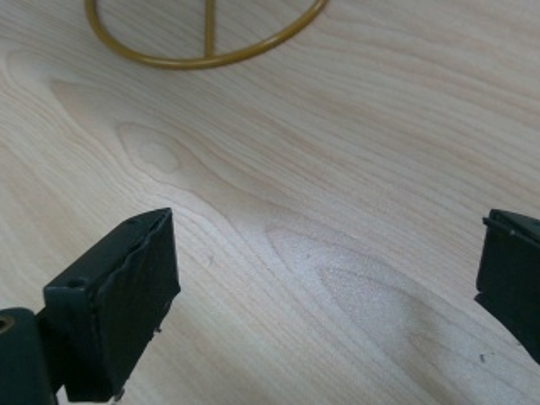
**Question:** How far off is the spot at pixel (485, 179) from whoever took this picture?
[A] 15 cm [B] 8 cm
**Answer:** A

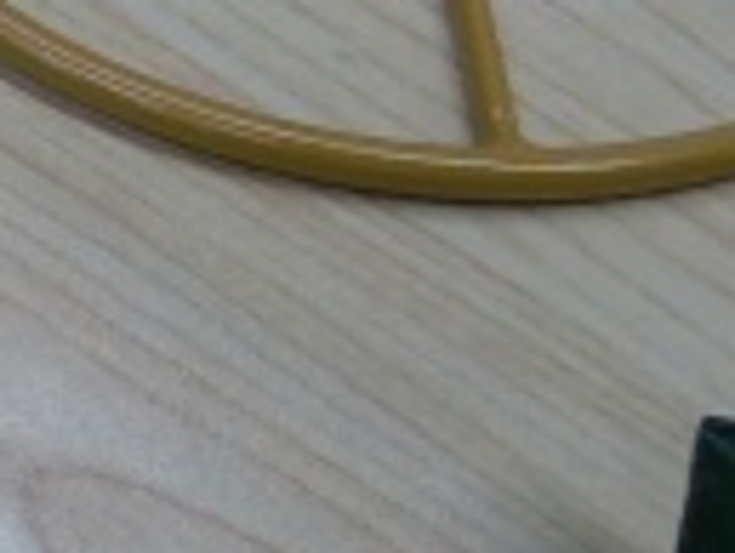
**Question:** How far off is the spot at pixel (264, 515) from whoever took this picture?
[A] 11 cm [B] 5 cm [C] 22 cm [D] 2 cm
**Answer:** A

